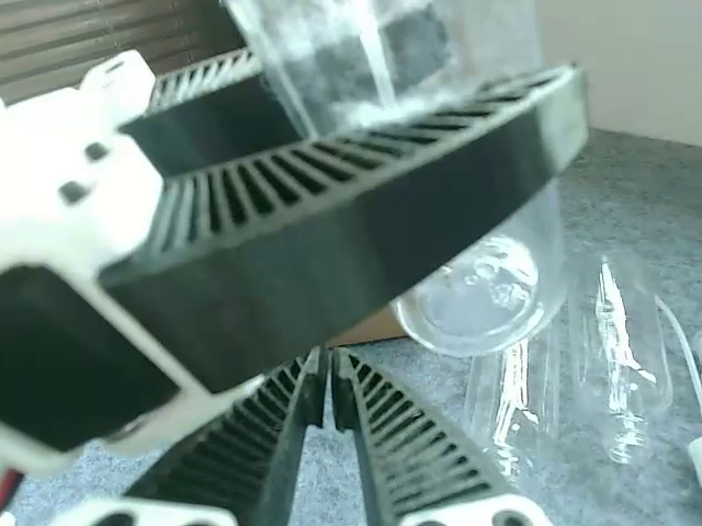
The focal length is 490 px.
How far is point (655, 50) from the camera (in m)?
0.388
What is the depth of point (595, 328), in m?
0.281
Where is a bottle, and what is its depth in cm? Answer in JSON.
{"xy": [620, 364], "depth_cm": 26.0}
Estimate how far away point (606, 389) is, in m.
0.249
